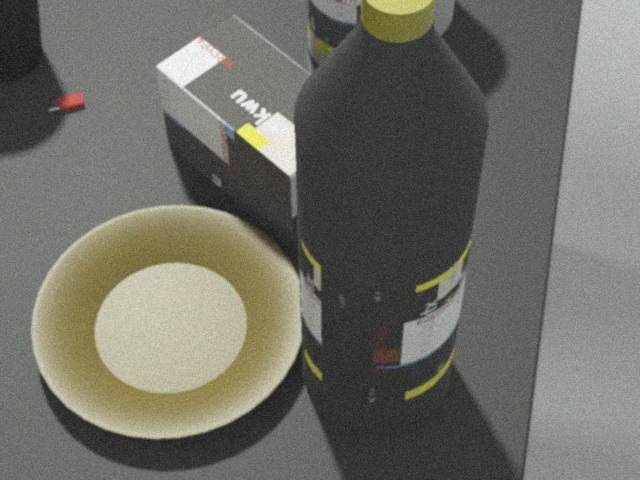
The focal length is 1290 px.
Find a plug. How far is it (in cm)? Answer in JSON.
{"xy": [67, 103], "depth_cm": 89.0}
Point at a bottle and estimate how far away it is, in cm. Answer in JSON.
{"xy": [385, 217], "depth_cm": 57.4}
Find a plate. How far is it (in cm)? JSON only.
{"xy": [167, 321], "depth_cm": 79.0}
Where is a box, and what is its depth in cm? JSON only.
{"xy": [237, 119], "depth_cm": 78.6}
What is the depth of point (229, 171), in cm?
82.3
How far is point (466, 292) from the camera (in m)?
0.805
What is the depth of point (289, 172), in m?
0.762
